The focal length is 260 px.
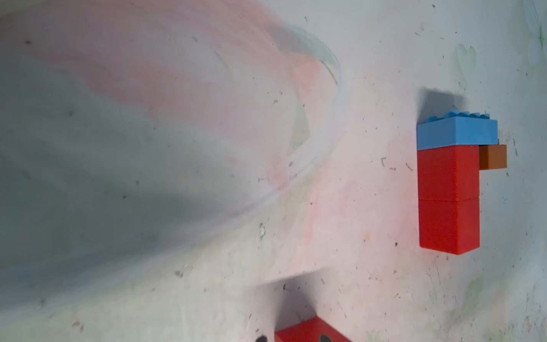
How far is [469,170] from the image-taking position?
185 mm

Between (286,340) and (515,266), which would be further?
(515,266)

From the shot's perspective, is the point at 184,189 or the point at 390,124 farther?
the point at 390,124

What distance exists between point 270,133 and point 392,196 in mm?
109

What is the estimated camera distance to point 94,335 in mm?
112

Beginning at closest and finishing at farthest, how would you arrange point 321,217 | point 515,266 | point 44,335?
point 44,335 → point 321,217 → point 515,266

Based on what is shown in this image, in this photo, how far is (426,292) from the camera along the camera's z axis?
0.207 metres

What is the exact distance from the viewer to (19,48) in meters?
0.108

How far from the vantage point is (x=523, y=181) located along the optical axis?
11.46 inches

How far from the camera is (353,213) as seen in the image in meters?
0.174

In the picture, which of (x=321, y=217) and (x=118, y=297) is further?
(x=321, y=217)

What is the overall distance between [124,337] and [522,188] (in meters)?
0.410

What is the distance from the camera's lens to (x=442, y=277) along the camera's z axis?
0.710 feet

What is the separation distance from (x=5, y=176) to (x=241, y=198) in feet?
0.298

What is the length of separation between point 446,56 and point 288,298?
0.761 ft

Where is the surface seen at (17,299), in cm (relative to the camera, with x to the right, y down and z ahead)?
(-9.7, 4.6, 10.3)

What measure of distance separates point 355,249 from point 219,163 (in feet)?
0.354

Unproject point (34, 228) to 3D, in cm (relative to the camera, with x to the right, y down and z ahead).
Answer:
(-9.2, 2.1, 10.7)

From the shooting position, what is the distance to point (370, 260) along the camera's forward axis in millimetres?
180

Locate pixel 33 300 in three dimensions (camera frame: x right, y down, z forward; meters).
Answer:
(-0.093, 0.048, 0.105)

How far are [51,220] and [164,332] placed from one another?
6.7cm

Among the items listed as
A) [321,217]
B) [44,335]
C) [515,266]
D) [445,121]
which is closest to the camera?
[44,335]

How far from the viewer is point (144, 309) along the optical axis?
0.394ft
